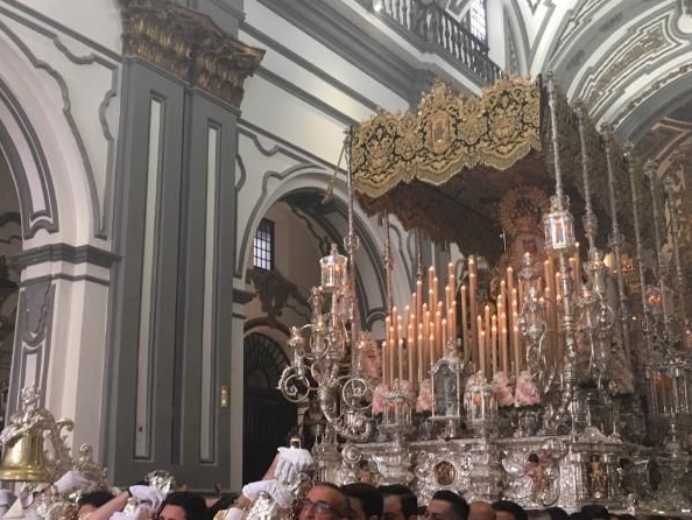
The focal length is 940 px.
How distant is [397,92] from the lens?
12.7 metres

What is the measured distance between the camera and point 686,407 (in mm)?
9163

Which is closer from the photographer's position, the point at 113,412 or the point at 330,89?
the point at 113,412

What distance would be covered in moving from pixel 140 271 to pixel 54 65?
1830 millimetres

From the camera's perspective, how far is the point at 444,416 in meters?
7.69

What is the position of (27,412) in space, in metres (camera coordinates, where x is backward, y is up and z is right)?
(-6.15, -1.00, -2.10)

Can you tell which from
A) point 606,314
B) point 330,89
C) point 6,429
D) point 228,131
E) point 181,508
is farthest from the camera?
point 330,89

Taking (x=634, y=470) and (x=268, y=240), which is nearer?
(x=634, y=470)

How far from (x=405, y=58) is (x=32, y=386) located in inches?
285

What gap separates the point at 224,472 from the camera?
329 inches

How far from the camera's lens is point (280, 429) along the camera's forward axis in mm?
13699

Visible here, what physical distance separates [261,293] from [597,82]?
7945 mm

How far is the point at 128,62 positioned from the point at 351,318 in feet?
9.91

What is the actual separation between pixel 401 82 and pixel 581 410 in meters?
6.45

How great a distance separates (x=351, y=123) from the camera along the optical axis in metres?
11.6

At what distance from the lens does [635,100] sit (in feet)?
59.7

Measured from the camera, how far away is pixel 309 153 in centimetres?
1079

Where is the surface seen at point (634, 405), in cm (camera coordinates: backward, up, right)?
(-898, -136, 270)

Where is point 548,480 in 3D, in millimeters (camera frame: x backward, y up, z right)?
(-7286, -1685, 1540)

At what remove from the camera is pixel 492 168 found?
8.72 meters

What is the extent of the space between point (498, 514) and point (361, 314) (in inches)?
316

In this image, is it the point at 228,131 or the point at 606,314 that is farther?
the point at 228,131

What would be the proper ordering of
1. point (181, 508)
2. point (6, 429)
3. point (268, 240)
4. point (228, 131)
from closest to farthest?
point (181, 508) < point (6, 429) < point (228, 131) < point (268, 240)
